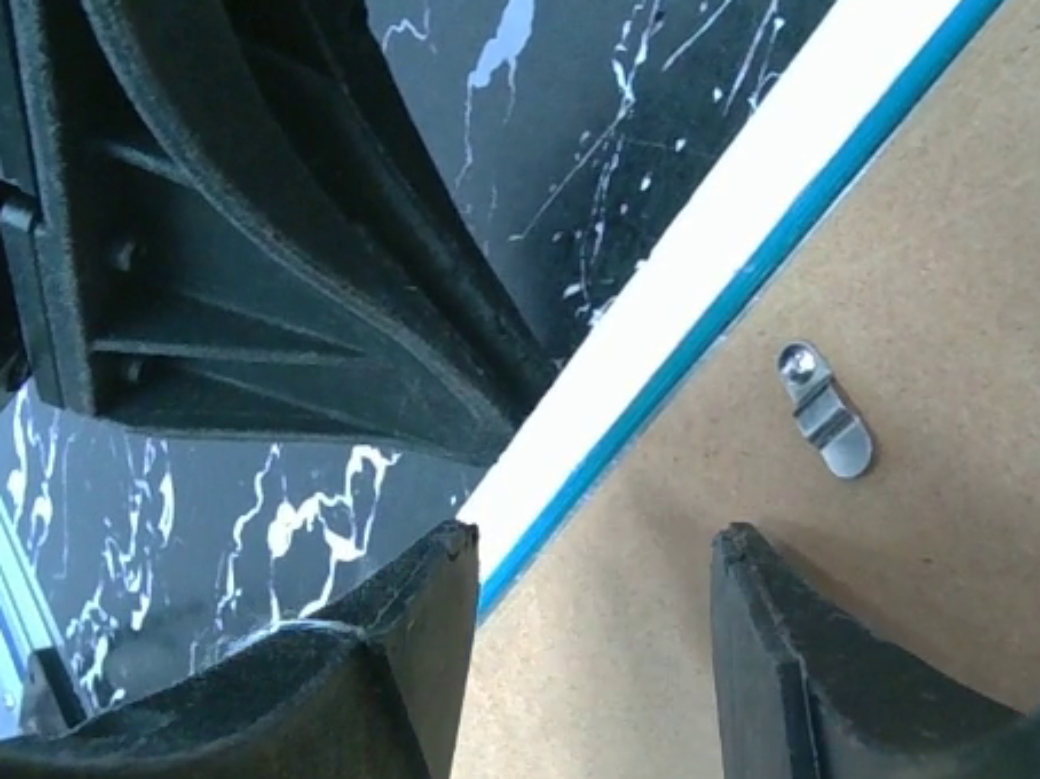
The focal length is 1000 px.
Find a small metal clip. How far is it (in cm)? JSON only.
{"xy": [828, 425], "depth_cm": 14.5}
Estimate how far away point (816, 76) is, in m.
0.139
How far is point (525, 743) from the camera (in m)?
0.201
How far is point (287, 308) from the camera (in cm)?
16.8
